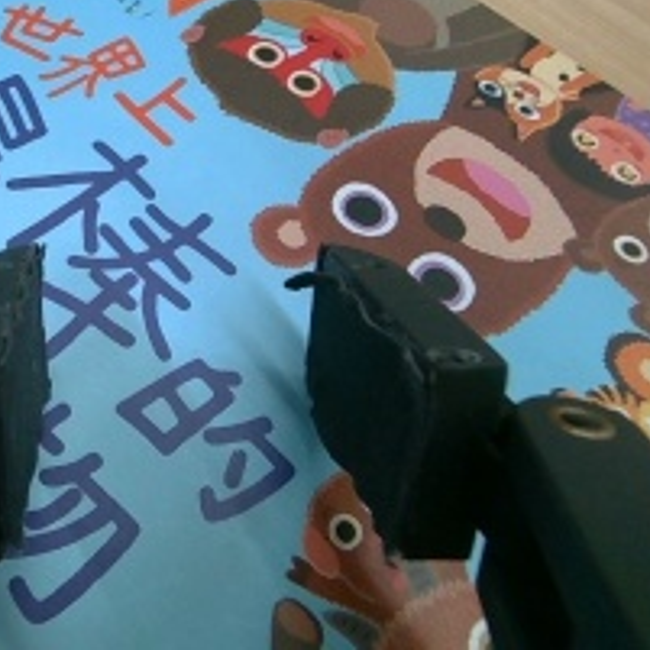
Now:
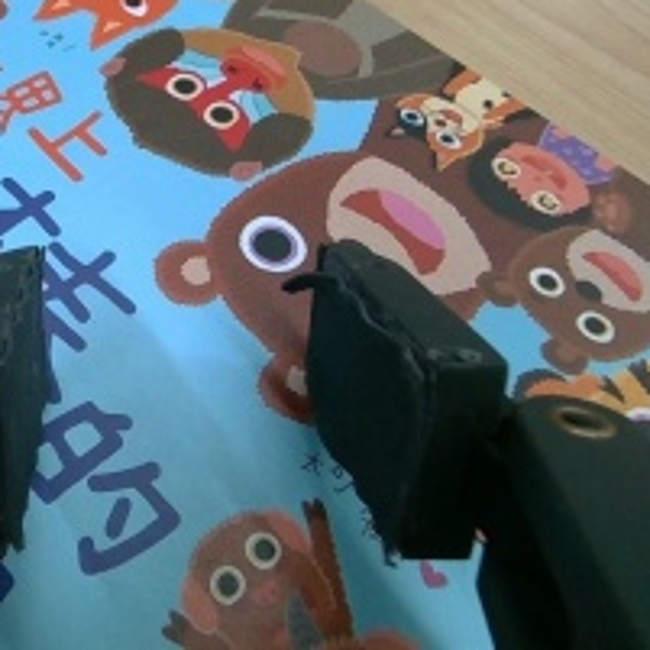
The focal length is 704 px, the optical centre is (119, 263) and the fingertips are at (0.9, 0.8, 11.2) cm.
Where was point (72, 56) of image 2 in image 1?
[151, 22]
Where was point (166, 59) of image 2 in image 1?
[246, 27]
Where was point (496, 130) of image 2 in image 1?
[573, 103]
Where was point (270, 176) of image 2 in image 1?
[356, 143]
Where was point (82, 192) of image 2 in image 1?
[174, 156]
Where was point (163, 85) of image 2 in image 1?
[244, 53]
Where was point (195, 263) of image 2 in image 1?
[290, 227]
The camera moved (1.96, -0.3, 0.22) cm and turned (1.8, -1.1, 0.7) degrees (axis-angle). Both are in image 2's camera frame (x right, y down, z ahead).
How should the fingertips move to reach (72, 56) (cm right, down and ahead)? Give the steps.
Match in image 1: (151, 22)
Lens distortion: small
Corrected for the turn = (151, 22) rotated by (-1.8, 1.1, -0.7) degrees = (161, 46)
Shift in x = 161 - 72 = 89 px
Pixels from centre = 161 - 119 = 42 px
Depth = (focal length * move right - pixels from centre * move ahead) / shift = (704 * 1.96 - 42 * 0.22) / 89 = (1379.84 - 9.24) / 89 = 1370.6 / 89 = 15.4 cm
Right of the camera = (x - centre x) * depth / focal length = (72 - 119) * 15.4 / 704 = -1.0 cm
Down from the camera = (y - centre y) * depth / focal length = (56 - 263) * 15.4 / 704 = -4.5 cm
From the fingertips = (right, down, depth) - fingertips = (-1.0, -4.5, 15.4) - (0.9, 0.8, 11.2) = (-1.9, -5.3, 4.2) cm
Between the fingers? no
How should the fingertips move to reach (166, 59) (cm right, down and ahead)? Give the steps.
Match in image 1: (246, 27)
Lens distortion: small
Corrected for the turn = (246, 27) rotated by (-1.8, 1.1, -0.7) degrees = (256, 49)
Shift in x = 256 - 166 = 90 px
Pixels from centre = 256 - 119 = 137 px
Depth = (focal length * move right - pixels from centre * move ahead) / shift = (704 * 1.96 - 137 * 0.22) / 90 = (1379.84 - 30.14) / 90 = 1349.7 / 90 = 15.0 cm
Right of the camera = (x - centre x) * depth / focal length = (166 - 119) * 15.0 / 704 = 1.0 cm
Down from the camera = (y - centre y) * depth / focal length = (59 - 263) * 15.0 / 704 = -4.3 cm
From the fingertips = (right, down, depth) - fingertips = (1.0, -4.3, 15.0) - (0.9, 0.8, 11.2) = (0.1, -5.1, 3.8) cm
Between the fingers? no
